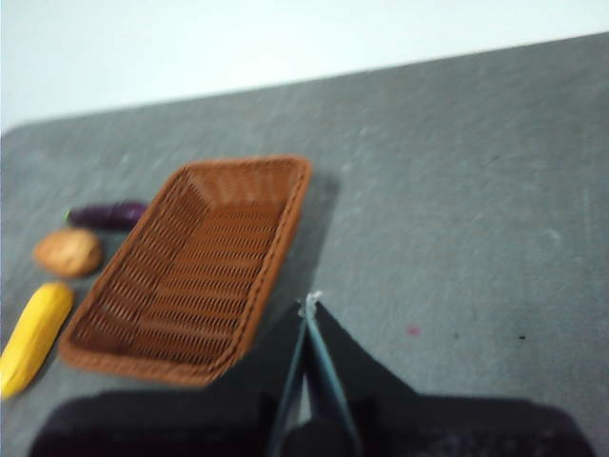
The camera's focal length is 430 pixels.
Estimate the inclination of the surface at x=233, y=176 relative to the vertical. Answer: 11°
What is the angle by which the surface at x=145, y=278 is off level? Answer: 71°
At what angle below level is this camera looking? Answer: 44°
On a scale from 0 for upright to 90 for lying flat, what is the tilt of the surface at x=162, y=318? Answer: 89°
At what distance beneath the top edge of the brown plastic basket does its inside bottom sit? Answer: 5.6 cm
